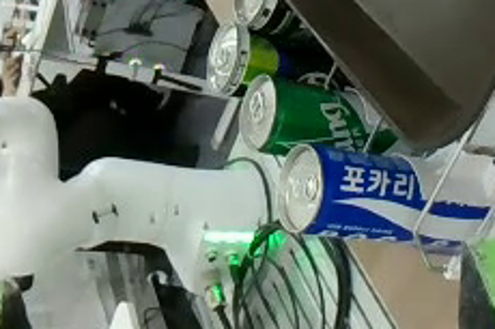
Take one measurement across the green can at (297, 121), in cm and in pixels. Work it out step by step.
True size ≈ 10.6 cm
Edges: (241, 109), (392, 142)
Size in pixels = √((392 − 241)² + (142 − 109)²) = 155 px
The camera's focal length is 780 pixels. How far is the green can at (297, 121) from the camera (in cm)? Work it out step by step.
Depth = focal length × true size ÷ size in pixels = 780 × 10.6 ÷ 155 = 53.3 cm
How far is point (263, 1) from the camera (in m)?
0.531
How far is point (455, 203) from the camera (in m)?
0.469
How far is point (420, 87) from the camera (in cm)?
35.3
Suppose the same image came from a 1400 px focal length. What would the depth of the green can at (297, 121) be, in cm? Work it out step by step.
Depth = focal length × true size ÷ size in pixels = 1400 × 10.6 ÷ 155 = 95.7 cm
